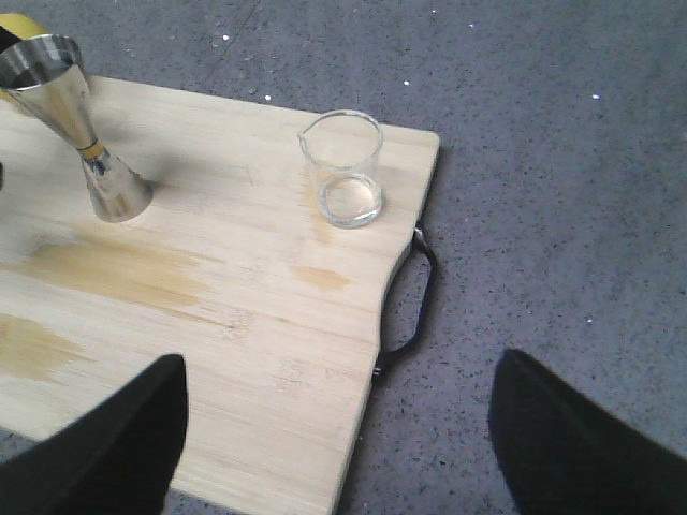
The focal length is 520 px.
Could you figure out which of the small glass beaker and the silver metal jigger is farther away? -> small glass beaker
